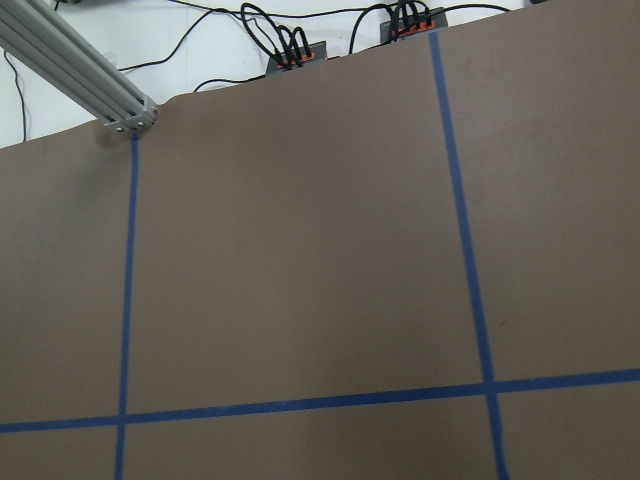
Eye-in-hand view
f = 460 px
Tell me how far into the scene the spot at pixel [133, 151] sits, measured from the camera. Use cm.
62.0
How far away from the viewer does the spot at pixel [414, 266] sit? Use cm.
47.4
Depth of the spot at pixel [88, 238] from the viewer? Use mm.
600
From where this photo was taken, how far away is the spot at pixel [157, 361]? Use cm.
52.3
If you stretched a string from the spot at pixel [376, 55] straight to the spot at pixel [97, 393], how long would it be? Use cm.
51.7
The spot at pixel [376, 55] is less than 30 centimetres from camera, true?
No
